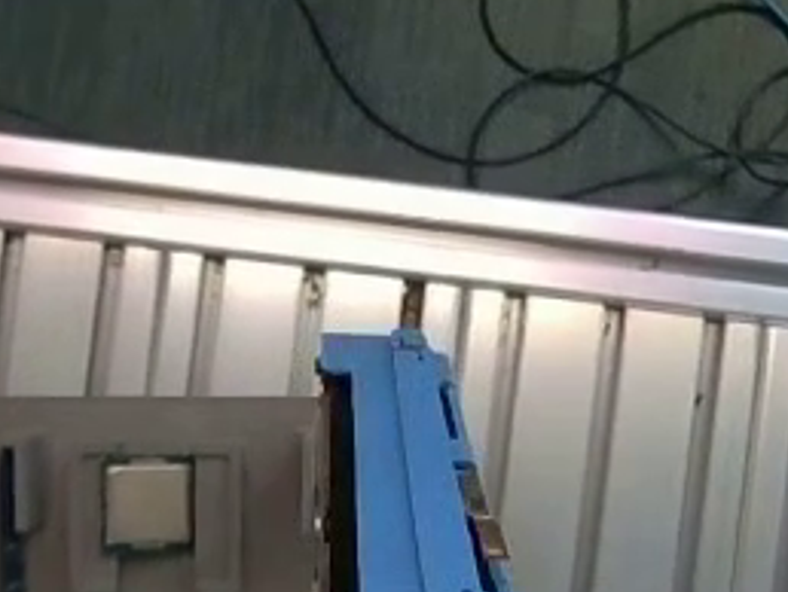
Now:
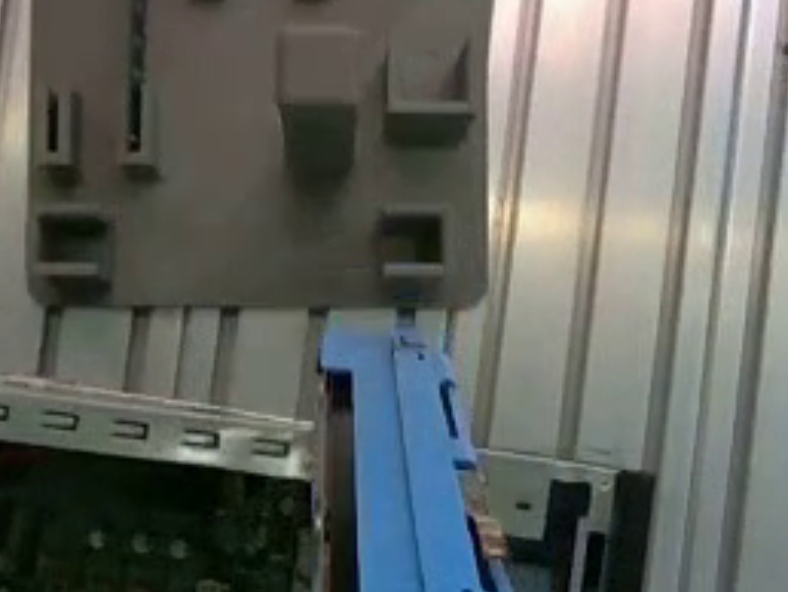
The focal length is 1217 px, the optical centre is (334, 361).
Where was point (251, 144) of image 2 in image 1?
out of view
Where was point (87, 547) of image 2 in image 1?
out of view
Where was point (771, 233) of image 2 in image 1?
out of view
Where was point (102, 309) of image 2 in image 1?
out of view
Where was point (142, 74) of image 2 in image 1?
out of view
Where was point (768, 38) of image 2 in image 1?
out of view
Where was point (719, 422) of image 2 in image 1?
out of view
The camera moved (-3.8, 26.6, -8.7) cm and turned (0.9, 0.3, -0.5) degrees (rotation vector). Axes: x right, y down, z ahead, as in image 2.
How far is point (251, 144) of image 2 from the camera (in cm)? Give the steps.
Same point in image 1: out of view, so can't triangulate
Depth: about 54.9 cm
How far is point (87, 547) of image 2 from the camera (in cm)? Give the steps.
Same point in image 1: out of view, so can't triangulate
Depth: about 52.8 cm
